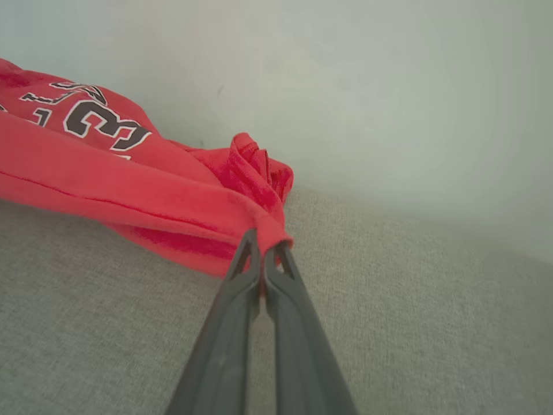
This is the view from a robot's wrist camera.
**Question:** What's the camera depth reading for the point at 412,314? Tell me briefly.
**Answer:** The point at 412,314 sits about 7.5in away.

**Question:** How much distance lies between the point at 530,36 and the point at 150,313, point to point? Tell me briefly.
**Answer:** approx 15.3in

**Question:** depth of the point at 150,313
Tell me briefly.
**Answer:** 6.2in.

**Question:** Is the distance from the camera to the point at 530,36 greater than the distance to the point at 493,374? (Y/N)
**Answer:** Y.

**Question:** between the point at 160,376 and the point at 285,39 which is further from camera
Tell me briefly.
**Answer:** The point at 285,39, by depth.

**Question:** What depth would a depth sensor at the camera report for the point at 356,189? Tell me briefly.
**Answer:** Looks like 16.2in.

